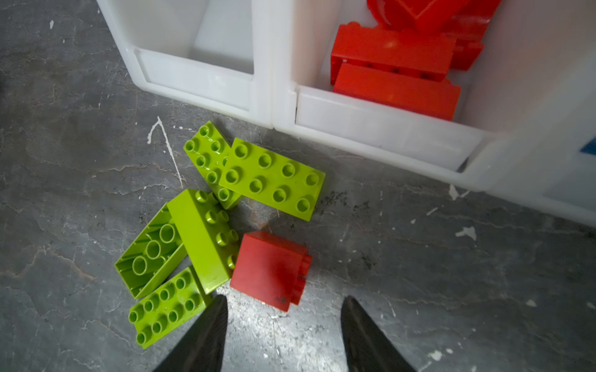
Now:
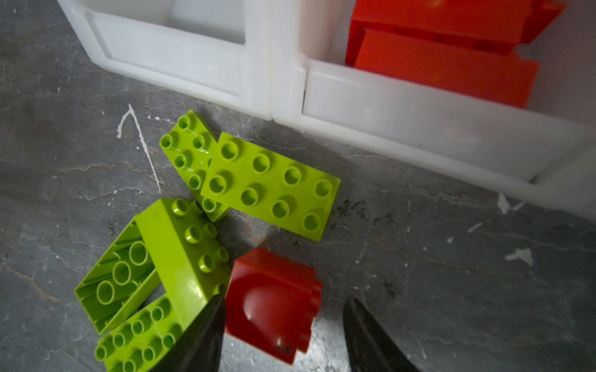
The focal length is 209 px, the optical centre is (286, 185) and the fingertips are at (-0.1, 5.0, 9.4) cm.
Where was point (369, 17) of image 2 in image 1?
[343, 54]
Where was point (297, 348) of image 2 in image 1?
[290, 301]
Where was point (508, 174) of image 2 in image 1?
[442, 166]
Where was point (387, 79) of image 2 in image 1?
[355, 100]
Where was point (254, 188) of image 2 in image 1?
[259, 179]
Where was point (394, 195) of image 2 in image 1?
[369, 187]
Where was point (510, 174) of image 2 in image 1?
[444, 166]
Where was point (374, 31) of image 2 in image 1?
[347, 64]
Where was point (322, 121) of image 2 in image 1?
[310, 129]
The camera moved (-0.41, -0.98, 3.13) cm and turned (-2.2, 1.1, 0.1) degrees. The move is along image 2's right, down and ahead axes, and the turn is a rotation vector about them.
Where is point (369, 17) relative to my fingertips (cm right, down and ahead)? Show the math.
Match in image 1: (343, 54)
Lens distortion: small
Corrected for the turn = (343, 54) rotated by (2.2, -1.1, -0.1) degrees = (340, 43)
Shift in x = 340 - 369 = -29 px
Pixels from centre = 340 - 286 = 54 px
Depth = (focal length × move right - pixels from centre × move ahead) / shift = (209 × (-0.41) - 54 × 3.13) / (-29) = (-85.69 - 169.02) / (-29) = -254.71 / (-29) = 8.8 cm
Right of the camera ≈ 3.5 cm
Down from the camera ≈ -6.7 cm
From the fingertips = (right, down, depth) - fingertips = (3.5, -6.7, 8.8) - (-0.1, 5.0, 9.4) = (3.6, -11.7, -0.6) cm
Between the fingers? no
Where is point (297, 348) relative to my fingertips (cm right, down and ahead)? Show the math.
Match in image 1: (290, 301)
Lens distortion: small
Corrected for the turn = (290, 301) rotated by (2.2, -1.1, -0.1) degrees = (286, 291)
Shift in y = 291 - 348 = -57 px
Pixels from centre = 291 - 185 = 106 px
Depth = (focal length × move down - pixels from centre × move ahead) / shift = (209 × (-0.98) - 106 × 3.13) / (-57) = (-204.82 - 331.78) / (-57) = -536.6 / (-57) = 9.4 cm
Right of the camera ≈ 0.5 cm
Down from the camera ≈ 6.9 cm
From the fingertips = (right, down, depth) - fingertips = (0.5, 6.9, 9.4) - (-0.1, 5.0, 9.4) = (0.6, 1.9, 0.0) cm
Between the fingers? maybe
